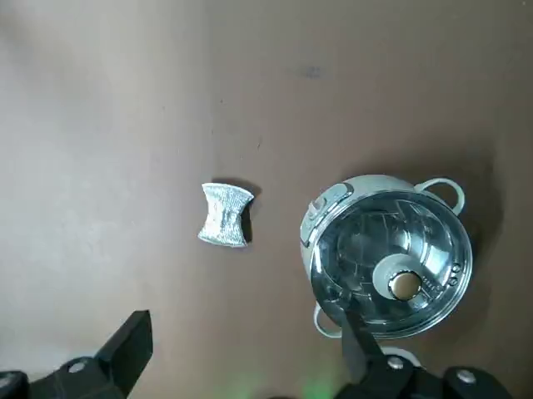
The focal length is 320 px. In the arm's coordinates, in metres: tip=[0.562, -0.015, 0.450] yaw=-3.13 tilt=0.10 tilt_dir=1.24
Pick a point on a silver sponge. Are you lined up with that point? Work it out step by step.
Silver sponge: pixel (224, 214)
Spot straight below the gripper: (271, 180)
Error right in the image ~ -0.085 m
Error up in the image ~ -0.059 m
Image right, in the arm's axes = (cos(yaw), sin(yaw)) = (cos(-3.13), sin(-3.13)) = (-1.000, -0.012)
Image up, in the arm's axes = (-sin(yaw), cos(yaw)) = (0.012, -1.000)
Move = error right * image right + error up * image up = -0.085 * (-1.000, -0.012) + (-0.059) * (0.012, -1.000) = (0.084, 0.060) m
Goal = tip + move = (0.562, -0.015) + (0.084, 0.060) = (0.646, 0.045) m
Distance to move = sqrt(0.084**2 + 0.060**2) = 0.103 m
Lined up (within 0.02 m)? 0.103 >= 0.02, so no
